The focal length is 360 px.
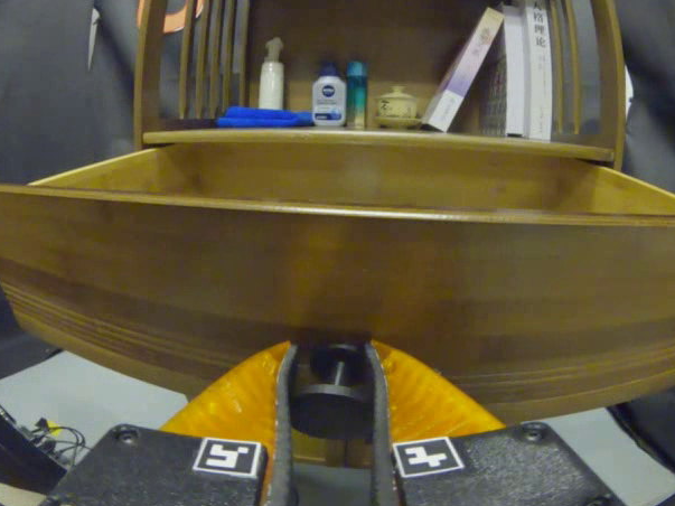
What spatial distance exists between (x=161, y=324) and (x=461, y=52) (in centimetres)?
58.3

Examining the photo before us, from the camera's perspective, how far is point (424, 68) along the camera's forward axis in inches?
23.15

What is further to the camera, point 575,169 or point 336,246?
point 575,169

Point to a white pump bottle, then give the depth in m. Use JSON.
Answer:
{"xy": [272, 80], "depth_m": 0.590}

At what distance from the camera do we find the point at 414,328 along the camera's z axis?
0.499 feet

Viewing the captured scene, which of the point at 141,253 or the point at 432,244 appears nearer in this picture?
the point at 432,244

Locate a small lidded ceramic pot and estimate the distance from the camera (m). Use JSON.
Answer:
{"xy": [396, 108], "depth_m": 0.559}

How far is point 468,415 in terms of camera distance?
0.298 feet

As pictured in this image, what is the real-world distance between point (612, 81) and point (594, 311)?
12.46 inches

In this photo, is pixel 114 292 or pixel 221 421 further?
pixel 114 292

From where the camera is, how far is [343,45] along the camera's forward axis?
23.18 inches

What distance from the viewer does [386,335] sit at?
15.5 cm

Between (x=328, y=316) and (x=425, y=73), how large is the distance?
63.1 cm

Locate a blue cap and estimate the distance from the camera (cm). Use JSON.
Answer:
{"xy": [329, 69], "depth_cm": 58.0}

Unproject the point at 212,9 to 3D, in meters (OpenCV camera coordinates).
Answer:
(-0.223, -0.473, 0.456)

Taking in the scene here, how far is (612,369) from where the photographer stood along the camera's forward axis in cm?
15.8

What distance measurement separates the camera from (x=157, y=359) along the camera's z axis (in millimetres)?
193

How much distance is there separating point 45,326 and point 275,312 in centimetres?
21.2

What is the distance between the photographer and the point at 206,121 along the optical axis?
20.07 inches

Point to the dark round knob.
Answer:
(333, 393)

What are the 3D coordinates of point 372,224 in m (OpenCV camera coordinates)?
(0.013, -0.012, 0.131)
